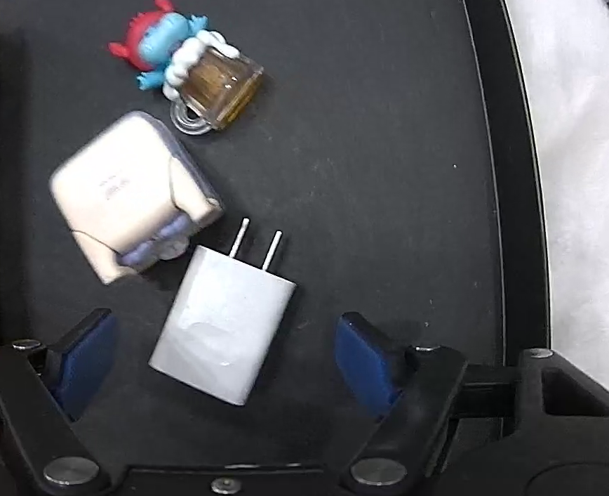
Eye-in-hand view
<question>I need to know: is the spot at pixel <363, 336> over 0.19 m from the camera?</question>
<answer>no</answer>
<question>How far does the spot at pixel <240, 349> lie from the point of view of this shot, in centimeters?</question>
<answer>Looks like 16.8 cm.</answer>
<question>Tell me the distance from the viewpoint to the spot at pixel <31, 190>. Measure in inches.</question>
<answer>7.6 in or so.</answer>
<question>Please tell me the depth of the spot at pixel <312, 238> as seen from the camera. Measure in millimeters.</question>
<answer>Close to 187 mm.</answer>
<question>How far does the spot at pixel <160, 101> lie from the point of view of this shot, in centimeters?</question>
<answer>19.4 cm from the camera.</answer>
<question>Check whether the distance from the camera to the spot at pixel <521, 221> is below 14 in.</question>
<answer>yes</answer>
